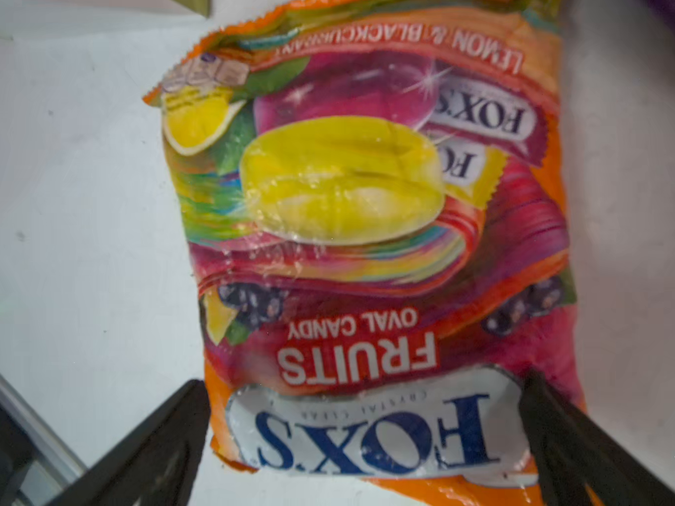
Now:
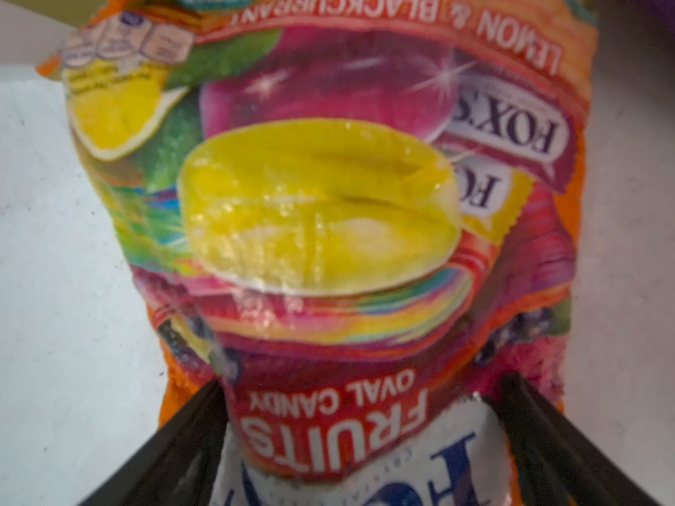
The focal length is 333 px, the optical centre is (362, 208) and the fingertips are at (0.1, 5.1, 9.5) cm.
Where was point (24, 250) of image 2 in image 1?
[92, 172]
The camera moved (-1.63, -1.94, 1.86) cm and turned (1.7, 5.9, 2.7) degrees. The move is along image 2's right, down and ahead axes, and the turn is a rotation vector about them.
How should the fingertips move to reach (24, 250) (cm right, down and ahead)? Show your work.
Same point in image 1: (92, 172)
Lens distortion: small, but non-square pixels can throw off triangulation
Depth by eye ≈ 12.2 cm
Right of the camera = (x − centre x) × depth ÷ focal length = (24 − 362) × 12.2 ÷ 333 = -12.4 cm
Down from the camera = (y − centre y) × depth ÷ focal length = (250 − 208) × 12.2 ÷ 333 = 1.5 cm
Offset = (right, down, depth) − fingertips = (-12.4, 1.5, 12.2) − (0.1, 5.1, 9.5) = (-12.5, -3.6, 2.7) cm
Between the fingers? no
